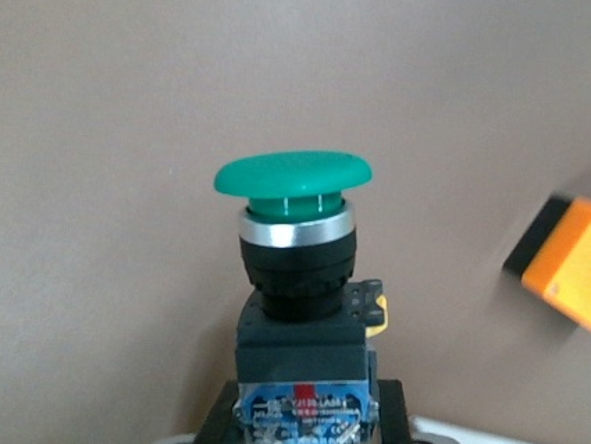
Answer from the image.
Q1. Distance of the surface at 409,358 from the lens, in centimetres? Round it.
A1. Around 42 centimetres.

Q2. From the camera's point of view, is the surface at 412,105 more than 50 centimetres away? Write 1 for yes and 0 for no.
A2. 0

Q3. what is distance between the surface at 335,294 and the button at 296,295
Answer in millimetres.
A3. About 12 millimetres, straight-line.

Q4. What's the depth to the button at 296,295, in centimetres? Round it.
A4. Close to 13 centimetres.

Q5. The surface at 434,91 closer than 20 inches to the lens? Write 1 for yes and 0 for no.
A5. 1

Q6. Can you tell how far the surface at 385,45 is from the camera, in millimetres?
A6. Roughly 365 millimetres from the viewpoint.

